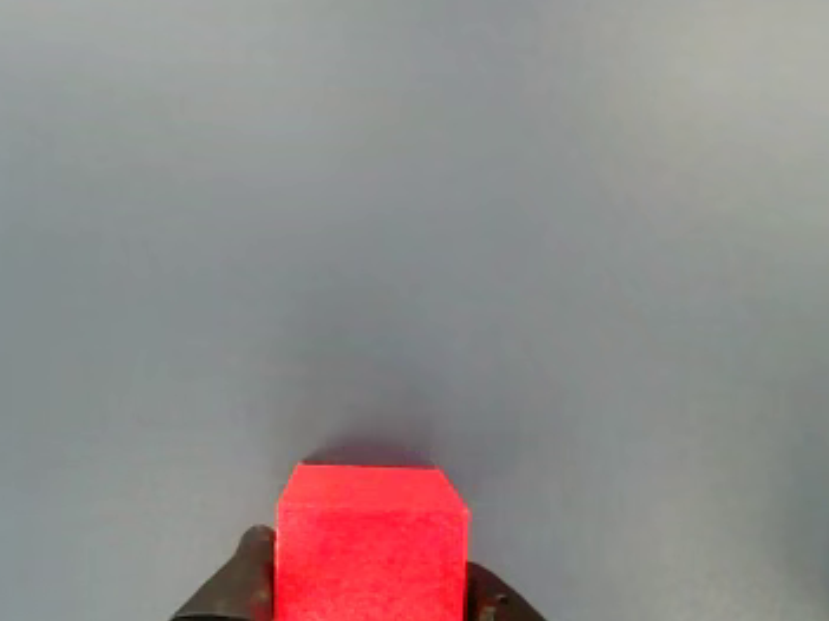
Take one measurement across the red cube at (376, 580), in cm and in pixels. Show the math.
Actual span ≈ 4.0 cm
Endpoints: (274, 577), (465, 583)
Apparent span = √((465 - 274)² + (583 - 577)²) = 191 px
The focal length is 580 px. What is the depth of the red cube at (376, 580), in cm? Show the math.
Distance = focal length × actual span / apparent span = 580 × 4.0 / 191 = 12.1 cm
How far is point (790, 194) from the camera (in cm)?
15.8
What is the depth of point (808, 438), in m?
0.162
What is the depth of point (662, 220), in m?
0.159
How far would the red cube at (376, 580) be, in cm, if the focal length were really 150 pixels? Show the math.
Distance = focal length × actual span / apparent span = 150 × 4.0 / 191 = 3.1 cm
